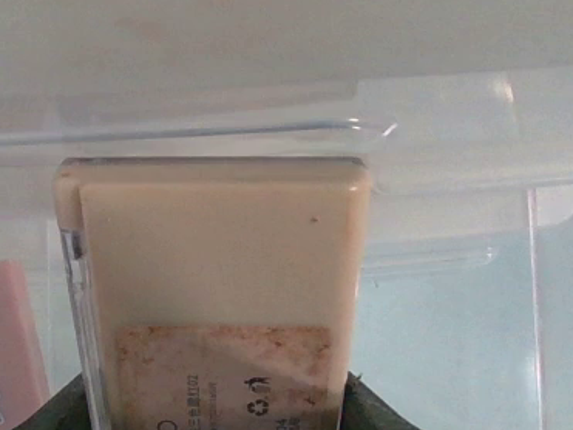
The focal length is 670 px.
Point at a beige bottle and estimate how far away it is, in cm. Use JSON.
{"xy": [210, 243], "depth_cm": 10.6}
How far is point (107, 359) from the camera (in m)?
0.117
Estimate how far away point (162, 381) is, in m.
0.119
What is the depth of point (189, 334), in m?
0.114
